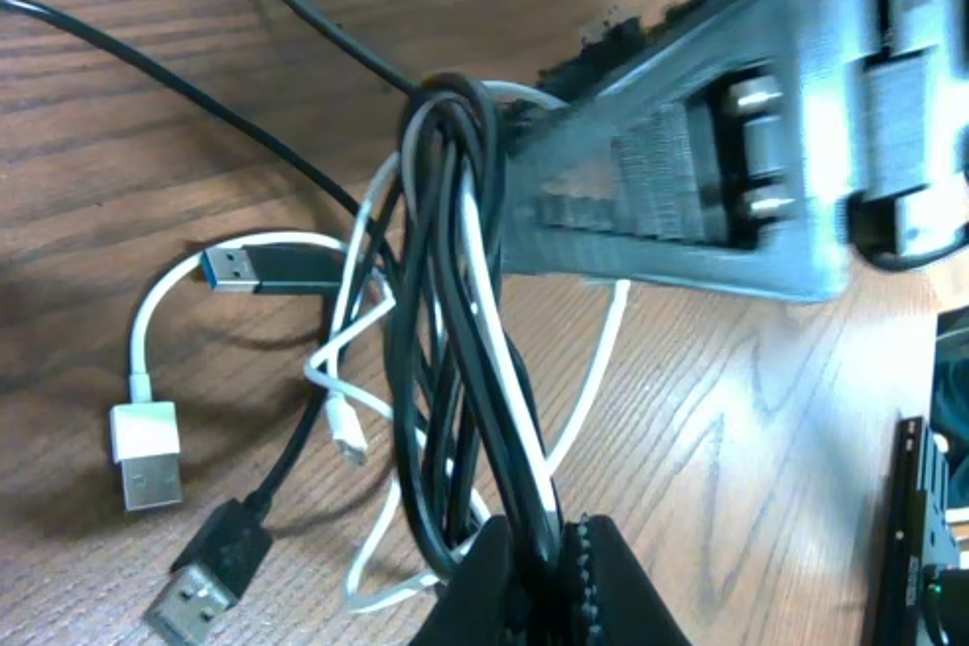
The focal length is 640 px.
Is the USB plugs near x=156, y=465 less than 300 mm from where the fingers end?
Yes

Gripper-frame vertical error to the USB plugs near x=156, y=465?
Down 31 mm

